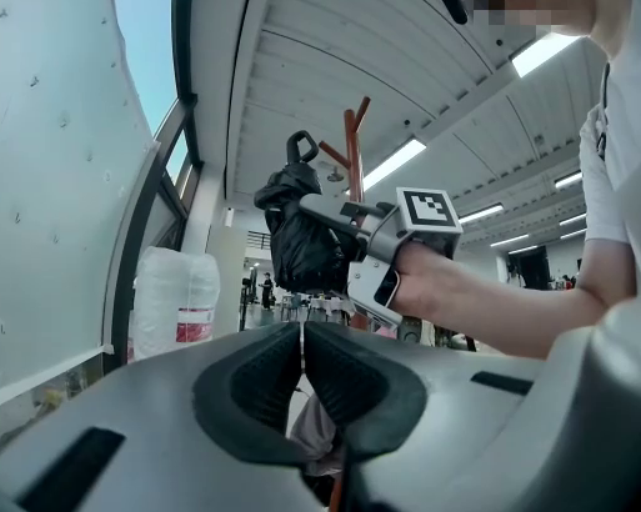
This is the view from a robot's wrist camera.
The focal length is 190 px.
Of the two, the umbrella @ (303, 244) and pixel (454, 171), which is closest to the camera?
umbrella @ (303, 244)
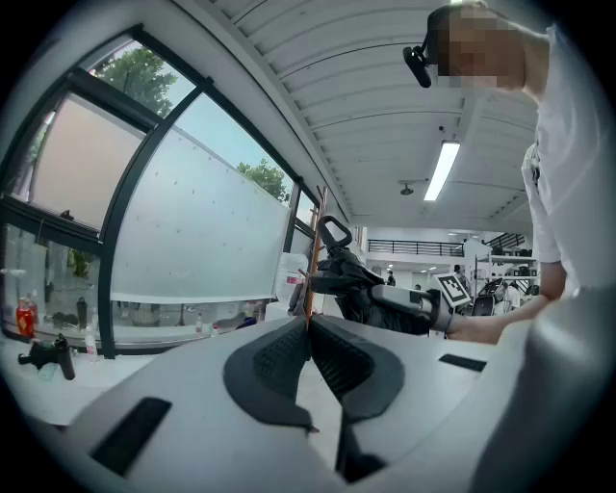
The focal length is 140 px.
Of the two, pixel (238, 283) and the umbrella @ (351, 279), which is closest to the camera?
umbrella @ (351, 279)
